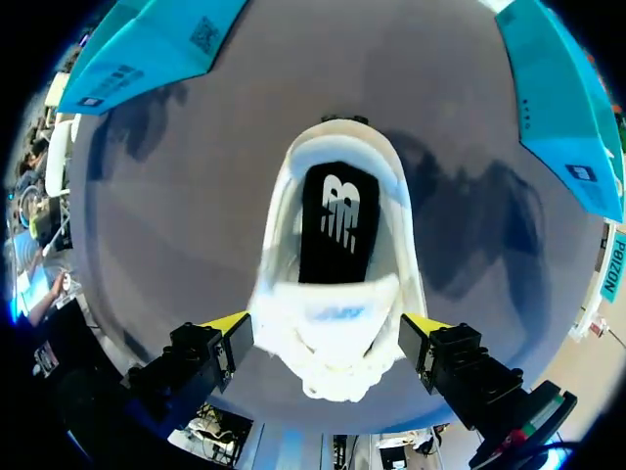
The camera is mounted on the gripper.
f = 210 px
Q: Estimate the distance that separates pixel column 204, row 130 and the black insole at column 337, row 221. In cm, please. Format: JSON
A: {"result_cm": 18.3}
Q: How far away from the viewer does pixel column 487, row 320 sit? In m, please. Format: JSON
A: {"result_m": 0.227}
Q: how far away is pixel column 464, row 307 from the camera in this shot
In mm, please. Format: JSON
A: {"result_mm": 221}
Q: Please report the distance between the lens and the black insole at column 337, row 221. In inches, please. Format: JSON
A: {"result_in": 6.1}
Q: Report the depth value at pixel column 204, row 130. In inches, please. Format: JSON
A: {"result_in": 7.0}
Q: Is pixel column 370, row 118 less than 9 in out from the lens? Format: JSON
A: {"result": true}
